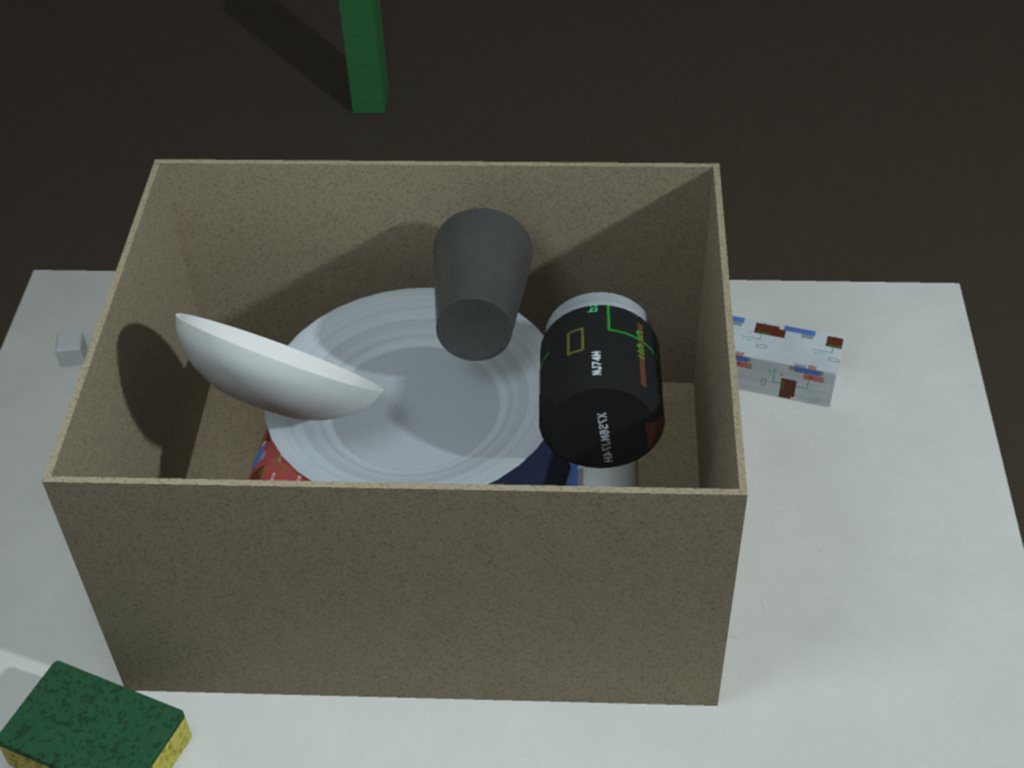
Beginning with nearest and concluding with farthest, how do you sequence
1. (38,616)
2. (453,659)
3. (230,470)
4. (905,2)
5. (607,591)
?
(607,591) → (453,659) → (38,616) → (230,470) → (905,2)

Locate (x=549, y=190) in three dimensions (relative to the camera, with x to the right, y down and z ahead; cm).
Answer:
(2.7, -13.8, 103.6)

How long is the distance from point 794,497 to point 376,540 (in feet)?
1.23

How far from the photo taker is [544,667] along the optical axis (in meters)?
0.94

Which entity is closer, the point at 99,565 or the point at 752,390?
the point at 99,565

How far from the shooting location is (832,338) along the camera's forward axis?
3.777ft

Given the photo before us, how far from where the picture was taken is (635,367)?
90.3cm

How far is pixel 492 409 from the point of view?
1002 mm

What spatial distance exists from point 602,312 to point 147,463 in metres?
0.34

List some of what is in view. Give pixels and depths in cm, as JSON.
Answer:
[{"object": "bowl", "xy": [272, 375], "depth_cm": 88.5}, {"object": "cube", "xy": [71, 349], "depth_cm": 119.2}]

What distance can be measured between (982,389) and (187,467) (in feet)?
2.07

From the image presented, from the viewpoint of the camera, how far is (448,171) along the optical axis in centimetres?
102.8

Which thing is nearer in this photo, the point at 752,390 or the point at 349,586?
the point at 349,586

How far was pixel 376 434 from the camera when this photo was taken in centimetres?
99.0

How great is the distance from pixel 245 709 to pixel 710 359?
397 millimetres

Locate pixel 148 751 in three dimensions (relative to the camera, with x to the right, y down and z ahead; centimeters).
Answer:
(-23.0, 23.2, 92.0)

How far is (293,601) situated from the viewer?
2.965 feet

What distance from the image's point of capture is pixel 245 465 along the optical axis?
1.12m
